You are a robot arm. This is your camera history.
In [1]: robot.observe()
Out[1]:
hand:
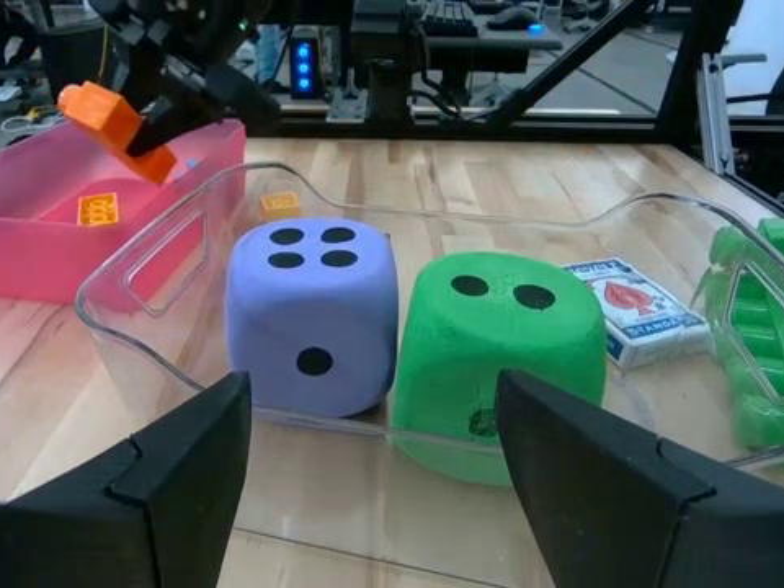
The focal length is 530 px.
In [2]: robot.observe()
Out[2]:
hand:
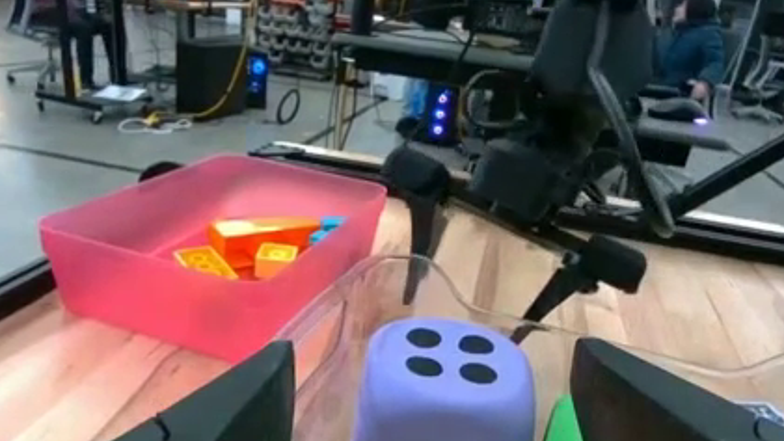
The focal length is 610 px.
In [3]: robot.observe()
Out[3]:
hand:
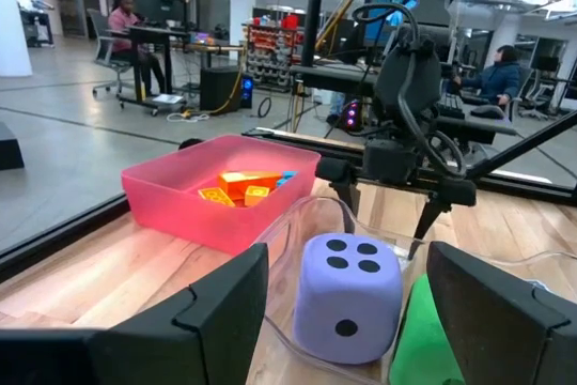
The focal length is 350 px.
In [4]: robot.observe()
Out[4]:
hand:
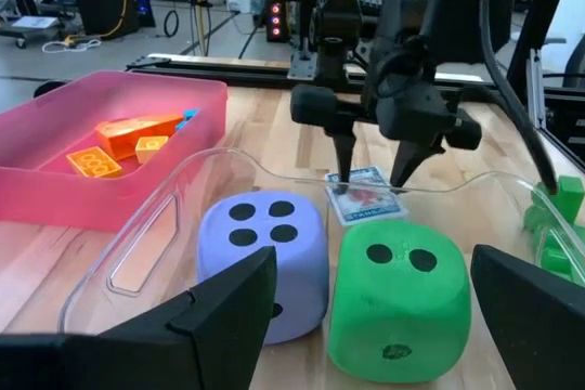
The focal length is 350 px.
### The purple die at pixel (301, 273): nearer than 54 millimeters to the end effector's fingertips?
No

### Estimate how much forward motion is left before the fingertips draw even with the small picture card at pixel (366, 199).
281 millimeters

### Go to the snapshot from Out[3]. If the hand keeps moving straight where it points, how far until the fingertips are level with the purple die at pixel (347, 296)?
123 millimeters

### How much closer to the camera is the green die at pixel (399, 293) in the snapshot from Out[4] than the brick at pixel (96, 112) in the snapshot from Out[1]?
195 millimeters

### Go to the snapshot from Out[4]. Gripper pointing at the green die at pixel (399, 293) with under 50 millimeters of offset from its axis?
No

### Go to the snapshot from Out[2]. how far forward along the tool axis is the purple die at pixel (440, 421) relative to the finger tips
128 millimeters

